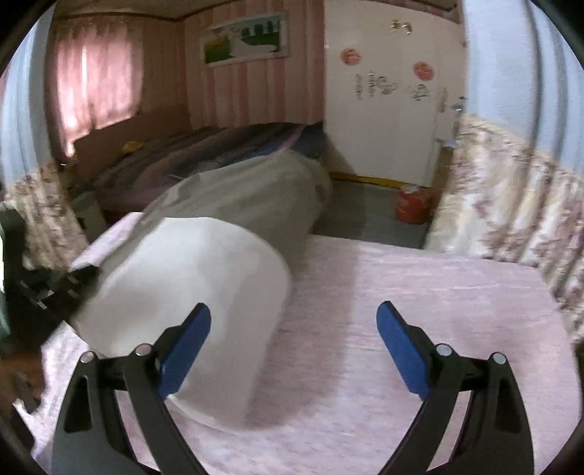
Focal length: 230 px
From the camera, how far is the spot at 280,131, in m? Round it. 2.20m
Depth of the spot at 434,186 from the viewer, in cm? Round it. 162cm
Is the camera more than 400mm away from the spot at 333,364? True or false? False
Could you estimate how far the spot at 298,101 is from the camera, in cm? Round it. 254cm
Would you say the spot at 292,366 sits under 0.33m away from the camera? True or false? True
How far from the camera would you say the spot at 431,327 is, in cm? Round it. 22cm
